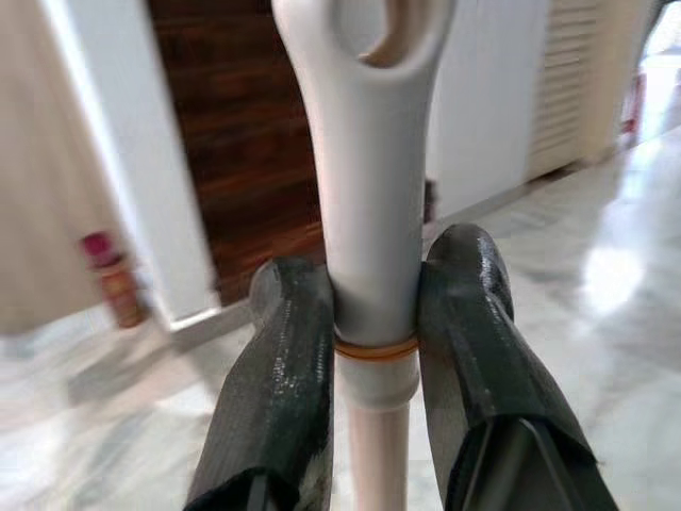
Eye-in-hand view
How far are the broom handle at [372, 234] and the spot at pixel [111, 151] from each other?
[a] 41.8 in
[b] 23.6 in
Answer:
[a]
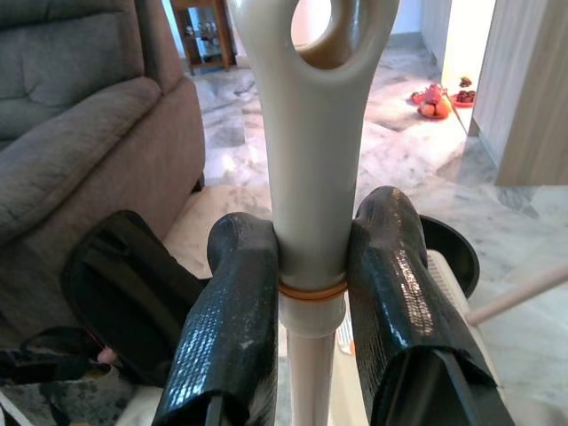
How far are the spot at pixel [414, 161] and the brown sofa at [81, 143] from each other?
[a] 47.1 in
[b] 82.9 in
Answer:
[a]
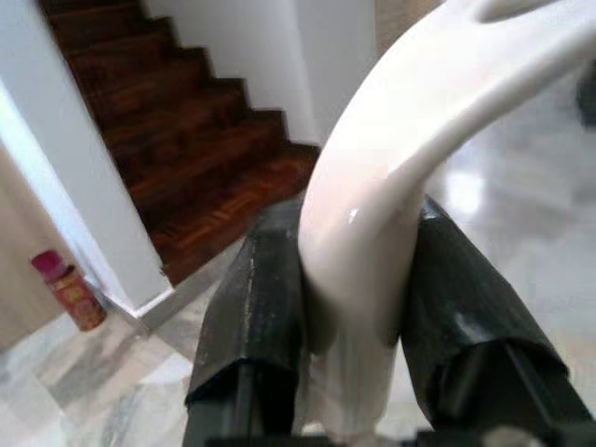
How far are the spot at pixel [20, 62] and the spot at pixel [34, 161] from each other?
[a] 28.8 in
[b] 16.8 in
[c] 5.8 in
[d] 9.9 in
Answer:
[d]
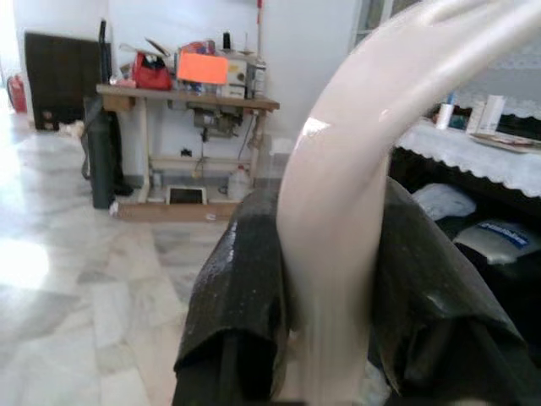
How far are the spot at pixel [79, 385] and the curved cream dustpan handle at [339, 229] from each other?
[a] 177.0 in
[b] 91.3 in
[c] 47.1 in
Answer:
[c]
